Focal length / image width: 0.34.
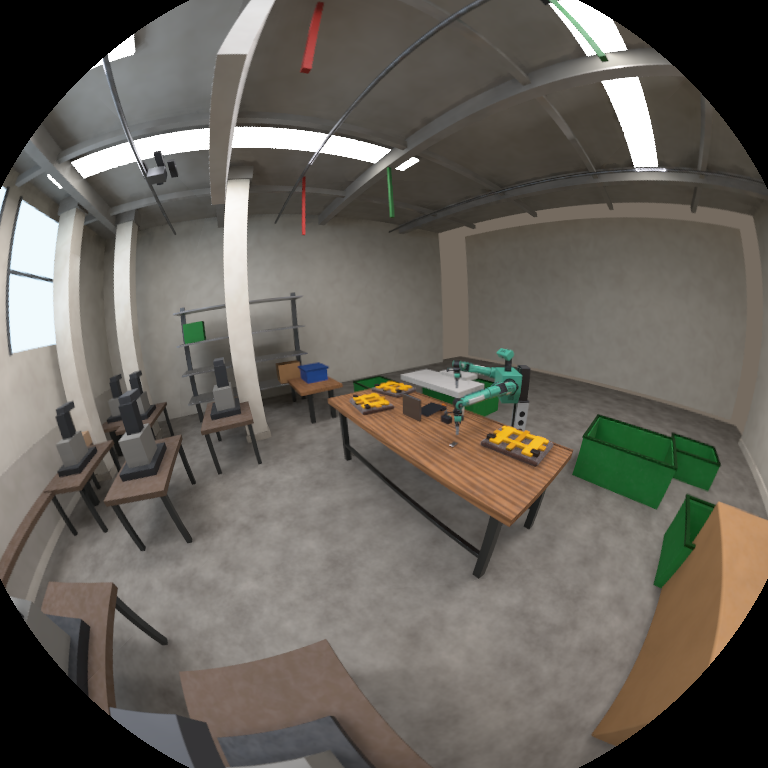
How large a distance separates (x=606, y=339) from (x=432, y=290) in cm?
569.2

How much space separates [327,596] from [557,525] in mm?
2091

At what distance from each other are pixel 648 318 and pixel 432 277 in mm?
6805

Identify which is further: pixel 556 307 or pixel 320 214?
pixel 556 307

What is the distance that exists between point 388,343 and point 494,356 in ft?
13.669

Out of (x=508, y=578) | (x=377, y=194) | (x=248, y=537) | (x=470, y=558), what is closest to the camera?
(x=508, y=578)

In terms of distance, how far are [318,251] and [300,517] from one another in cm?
594.2

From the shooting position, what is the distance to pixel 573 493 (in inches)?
84.62

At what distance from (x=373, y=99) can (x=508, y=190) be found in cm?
292.0

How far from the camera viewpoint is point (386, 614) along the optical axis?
127.3cm

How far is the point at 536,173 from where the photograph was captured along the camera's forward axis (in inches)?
119.04

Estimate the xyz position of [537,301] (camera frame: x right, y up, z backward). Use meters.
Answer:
(4.889, 2.628, -6.987)

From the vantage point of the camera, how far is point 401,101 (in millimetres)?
1735

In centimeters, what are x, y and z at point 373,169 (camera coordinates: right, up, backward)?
(-17.4, 356.5, -328.1)

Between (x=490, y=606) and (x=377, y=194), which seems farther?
(x=377, y=194)

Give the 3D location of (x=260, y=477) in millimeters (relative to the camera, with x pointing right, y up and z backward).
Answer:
(-1555, -1177, -2871)

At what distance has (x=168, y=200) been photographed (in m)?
2.485

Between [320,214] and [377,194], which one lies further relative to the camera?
[320,214]

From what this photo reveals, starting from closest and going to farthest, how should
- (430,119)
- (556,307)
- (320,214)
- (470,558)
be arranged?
1. (470,558)
2. (430,119)
3. (320,214)
4. (556,307)

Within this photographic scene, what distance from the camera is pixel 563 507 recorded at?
2.000 meters

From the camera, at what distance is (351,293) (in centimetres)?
659.8

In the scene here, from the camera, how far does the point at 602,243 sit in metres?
4.611

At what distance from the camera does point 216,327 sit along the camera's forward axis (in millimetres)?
4937
